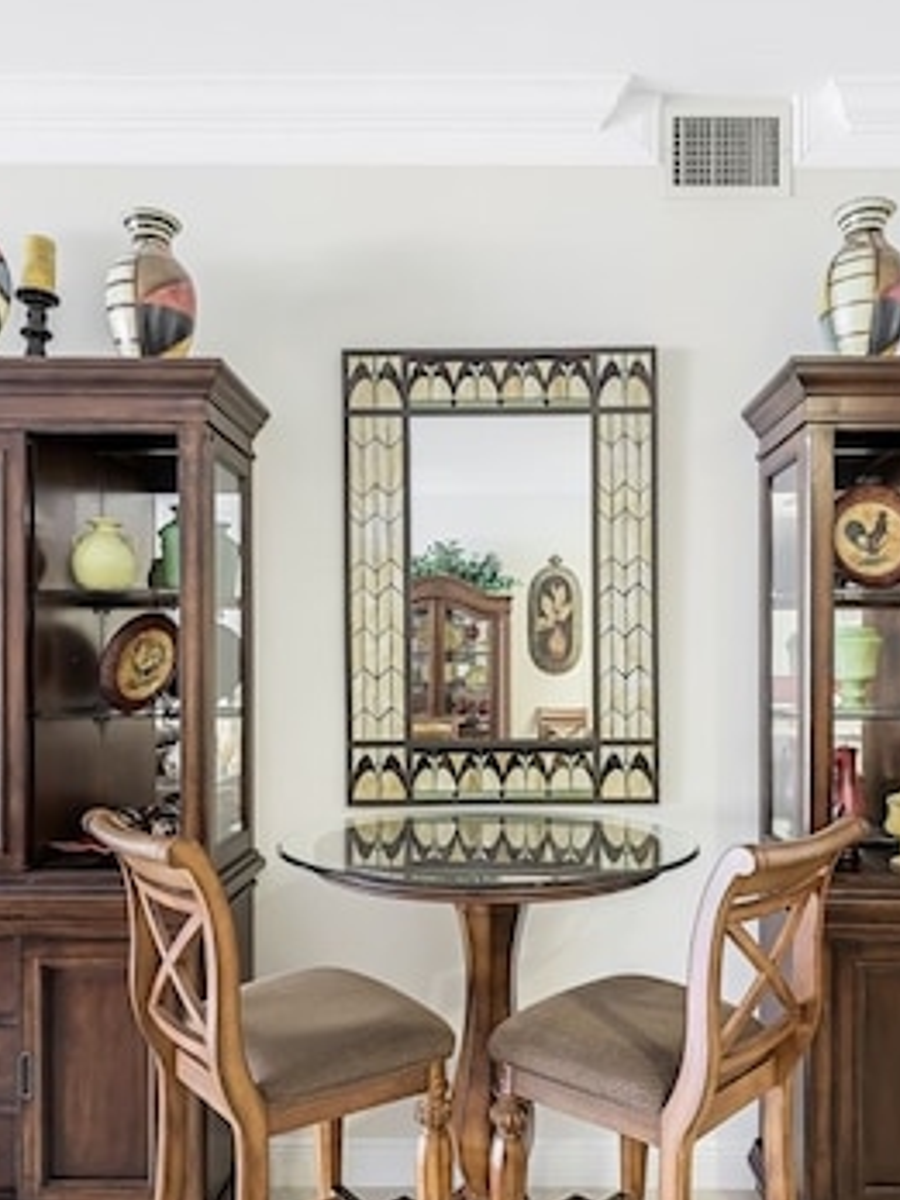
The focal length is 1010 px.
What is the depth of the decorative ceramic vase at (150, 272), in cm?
237.1
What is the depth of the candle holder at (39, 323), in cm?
239.8
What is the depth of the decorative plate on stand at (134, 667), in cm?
247.3
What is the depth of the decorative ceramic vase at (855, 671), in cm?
244.9
